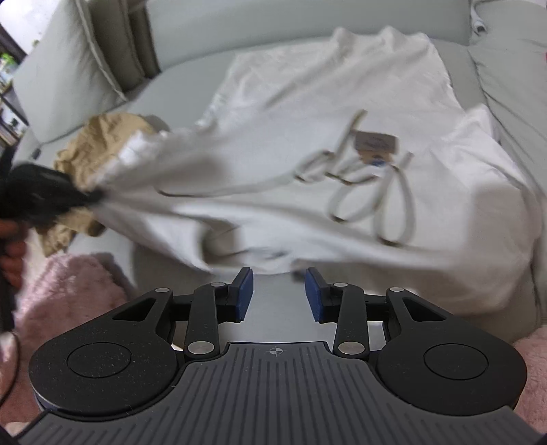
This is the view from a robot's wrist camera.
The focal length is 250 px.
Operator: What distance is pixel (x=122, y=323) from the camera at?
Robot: 6.2 cm
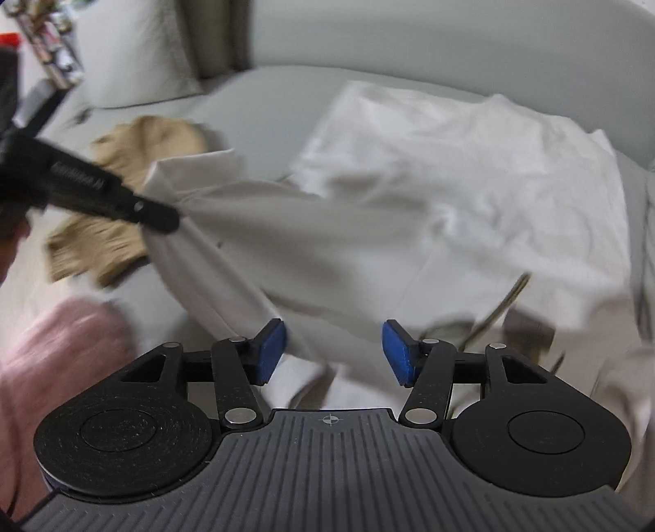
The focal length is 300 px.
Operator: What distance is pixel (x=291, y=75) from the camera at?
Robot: 51.2 cm
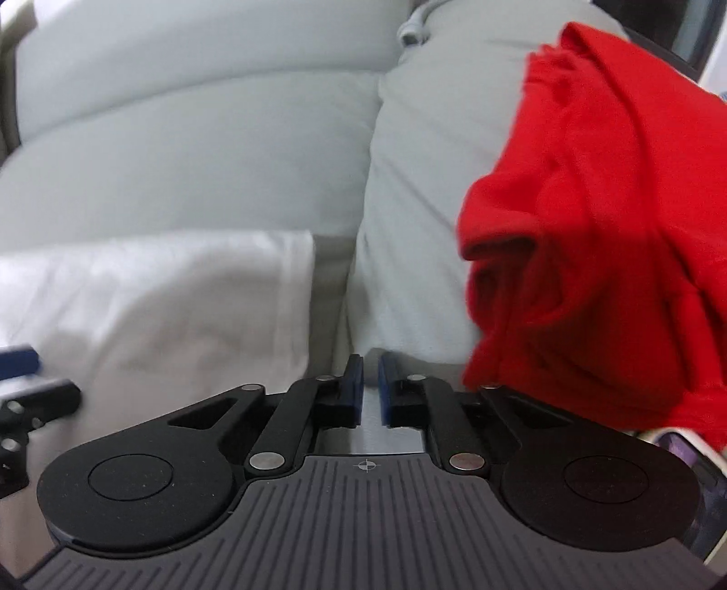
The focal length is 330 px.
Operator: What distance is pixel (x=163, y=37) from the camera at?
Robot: 37.8 cm
